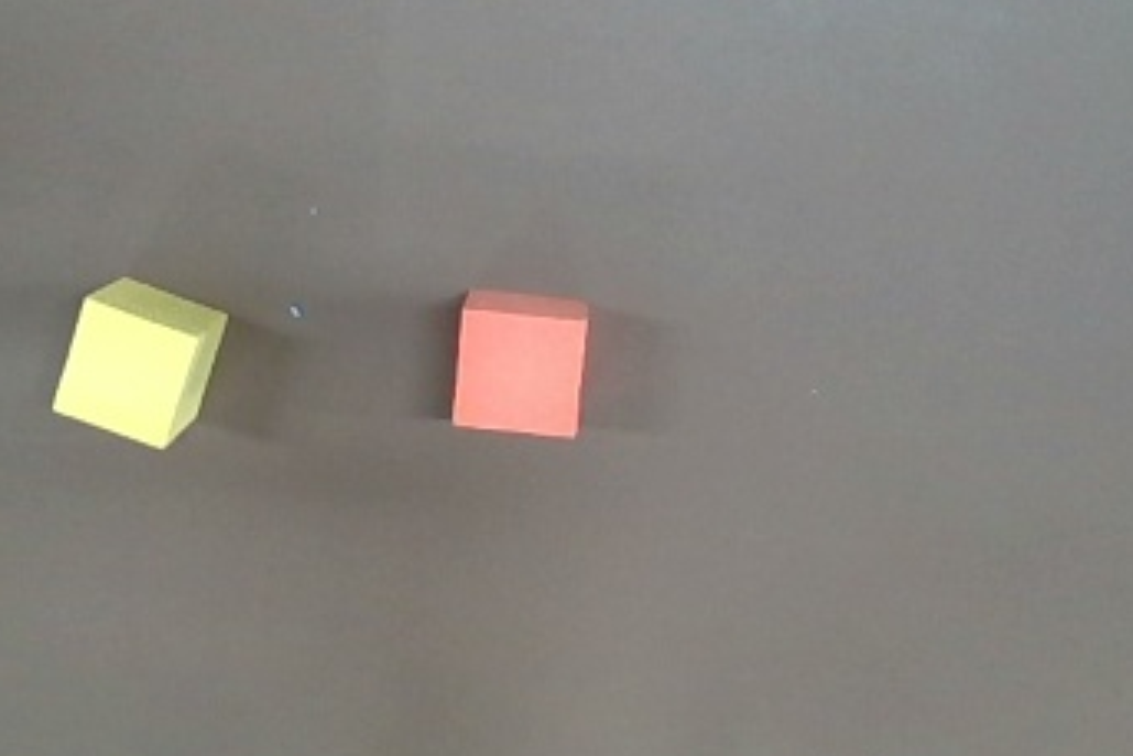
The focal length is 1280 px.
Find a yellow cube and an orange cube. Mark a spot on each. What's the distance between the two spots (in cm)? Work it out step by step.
Yellow cube: pixel (140, 358), depth ~ 63.2 cm
Orange cube: pixel (523, 341), depth ~ 62.5 cm
Offset across the image ~ 19.0 cm
Depth offset = 63.2 - 62.5 = 0.7 cm
Distance = sqrt(offset across the image**2 + depth offset**2) = sqrt(19.0**2 + 0.7**2) = 19.0 cm
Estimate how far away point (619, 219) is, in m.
0.670
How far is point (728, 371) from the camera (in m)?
0.685
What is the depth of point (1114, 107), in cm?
64.8
